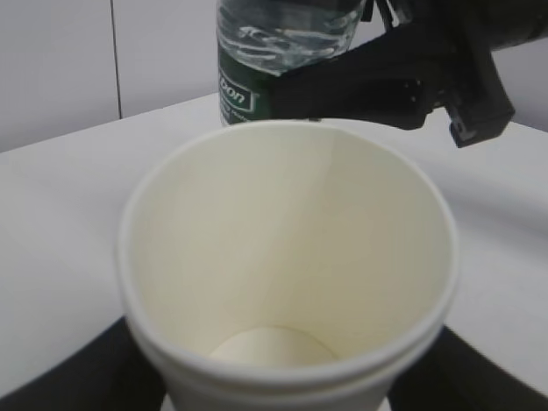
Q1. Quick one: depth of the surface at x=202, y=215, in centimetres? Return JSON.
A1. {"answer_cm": 11.9}

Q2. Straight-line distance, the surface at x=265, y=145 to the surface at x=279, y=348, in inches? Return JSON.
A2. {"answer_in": 3.1}

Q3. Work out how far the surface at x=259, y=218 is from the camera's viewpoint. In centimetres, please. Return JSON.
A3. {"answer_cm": 13.1}

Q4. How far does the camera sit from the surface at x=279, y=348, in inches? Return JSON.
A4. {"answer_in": 6.2}

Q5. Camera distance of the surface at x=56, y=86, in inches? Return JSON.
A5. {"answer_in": 15.6}

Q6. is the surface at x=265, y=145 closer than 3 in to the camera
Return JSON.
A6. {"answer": false}

